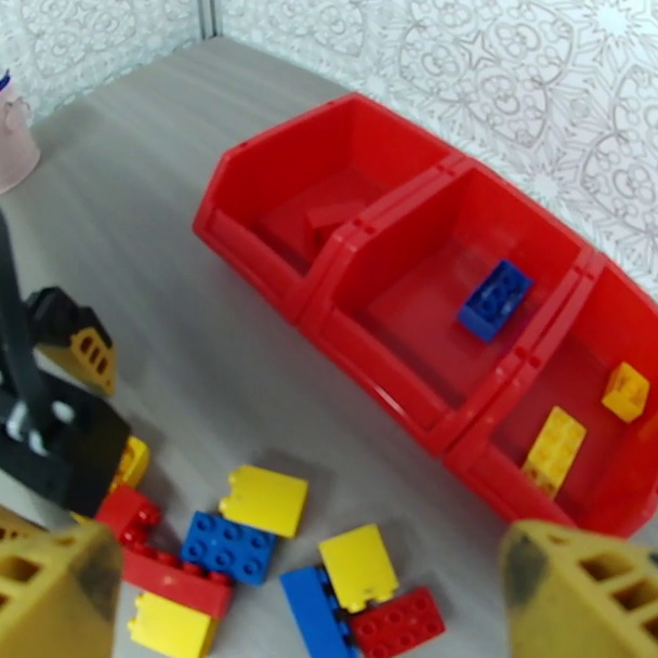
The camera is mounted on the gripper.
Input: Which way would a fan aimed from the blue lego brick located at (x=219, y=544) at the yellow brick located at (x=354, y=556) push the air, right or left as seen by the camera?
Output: right
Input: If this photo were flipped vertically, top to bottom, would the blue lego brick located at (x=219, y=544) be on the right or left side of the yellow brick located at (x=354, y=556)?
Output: left
